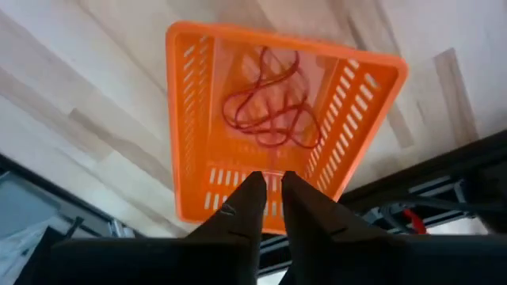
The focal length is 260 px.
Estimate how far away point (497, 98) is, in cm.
18.2
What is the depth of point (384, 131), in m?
0.207
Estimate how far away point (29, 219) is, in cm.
32.3
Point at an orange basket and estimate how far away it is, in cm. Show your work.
Location: (356, 78)
Opposite edges: (169, 118), (367, 145)
Apparent size = √((367 - 169)² + (145 - 118)²) = 200 px
Real size ≈ 11.1 cm
Distance from the camera = focal length × real size / apparent size = 260 × 11.1 / 200 = 14.4 cm
